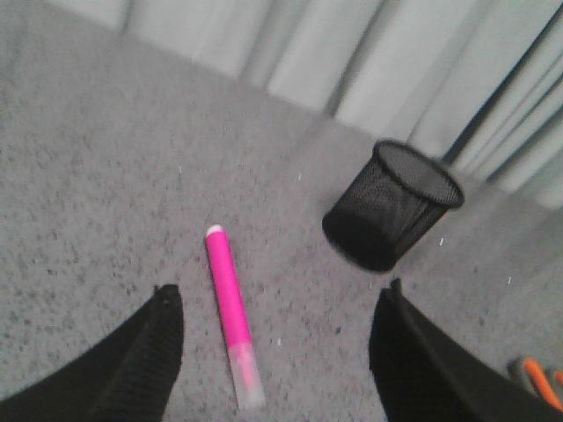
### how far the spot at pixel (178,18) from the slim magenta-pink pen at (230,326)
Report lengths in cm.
41.2 cm

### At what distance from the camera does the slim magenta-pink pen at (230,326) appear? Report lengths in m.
0.273 m

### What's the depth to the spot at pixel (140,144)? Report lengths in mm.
391 mm

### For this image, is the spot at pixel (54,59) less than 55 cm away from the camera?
yes

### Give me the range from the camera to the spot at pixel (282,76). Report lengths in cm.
58.9 cm

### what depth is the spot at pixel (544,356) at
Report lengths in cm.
42.5 cm

